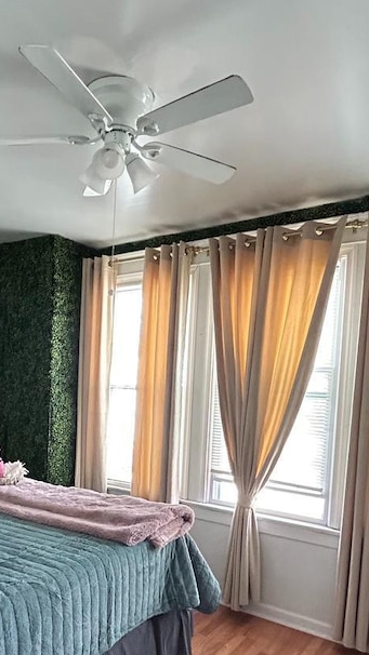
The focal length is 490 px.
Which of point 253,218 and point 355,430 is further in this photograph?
point 253,218

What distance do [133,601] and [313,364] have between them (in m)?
1.80

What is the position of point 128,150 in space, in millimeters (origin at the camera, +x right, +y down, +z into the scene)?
(-232, -663, 2089)

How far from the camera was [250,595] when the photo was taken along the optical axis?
121 inches

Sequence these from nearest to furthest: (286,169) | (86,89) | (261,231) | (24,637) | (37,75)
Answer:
1. (24,637)
2. (86,89)
3. (37,75)
4. (286,169)
5. (261,231)

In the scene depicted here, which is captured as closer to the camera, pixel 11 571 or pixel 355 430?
pixel 11 571

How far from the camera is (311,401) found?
3.24m

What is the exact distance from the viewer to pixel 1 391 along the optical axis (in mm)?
4158

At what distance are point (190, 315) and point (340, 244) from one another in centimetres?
115

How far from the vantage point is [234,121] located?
2.29m

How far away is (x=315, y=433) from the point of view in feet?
10.5

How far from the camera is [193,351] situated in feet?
12.3

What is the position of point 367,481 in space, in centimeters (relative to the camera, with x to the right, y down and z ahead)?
(103, 89, 279)

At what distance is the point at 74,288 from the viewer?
4214 millimetres

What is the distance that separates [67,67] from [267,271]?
2.02m

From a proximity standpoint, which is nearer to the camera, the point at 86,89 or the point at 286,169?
the point at 86,89

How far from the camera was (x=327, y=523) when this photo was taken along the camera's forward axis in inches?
119

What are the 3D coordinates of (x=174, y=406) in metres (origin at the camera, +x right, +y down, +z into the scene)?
(-0.08, 0.61, 3.59)

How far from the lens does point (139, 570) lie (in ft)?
6.31

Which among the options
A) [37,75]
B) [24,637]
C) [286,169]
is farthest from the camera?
[286,169]

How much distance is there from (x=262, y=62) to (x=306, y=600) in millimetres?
2876

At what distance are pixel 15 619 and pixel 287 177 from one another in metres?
2.52

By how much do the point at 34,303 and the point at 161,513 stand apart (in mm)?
2424
